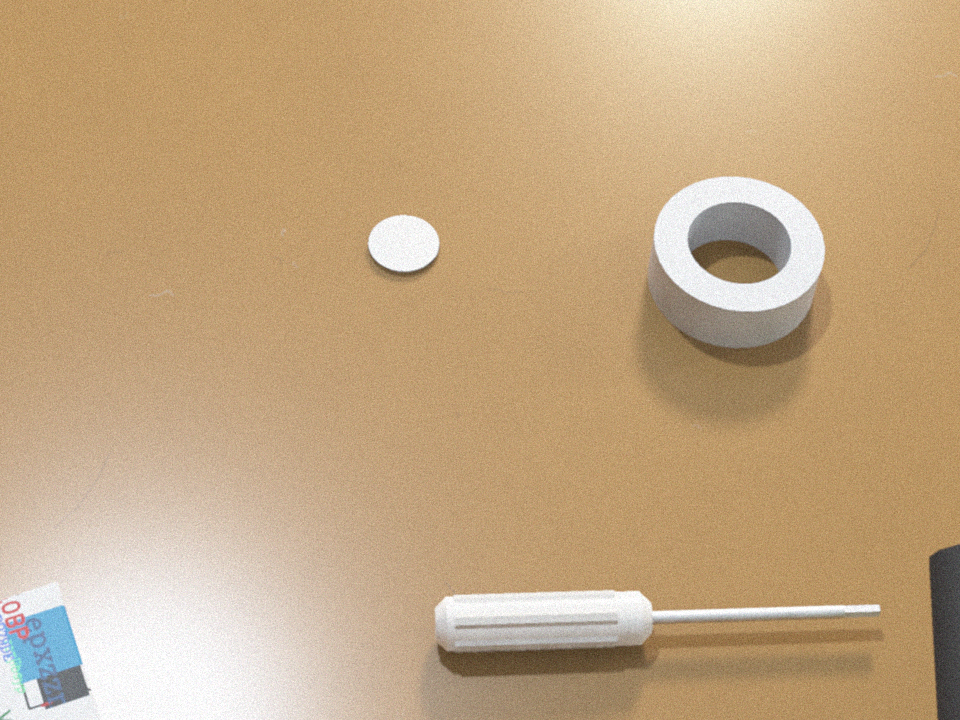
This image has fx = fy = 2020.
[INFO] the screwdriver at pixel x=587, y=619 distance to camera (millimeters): 544
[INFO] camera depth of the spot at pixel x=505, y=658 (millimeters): 553
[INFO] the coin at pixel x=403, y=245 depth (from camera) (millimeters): 631
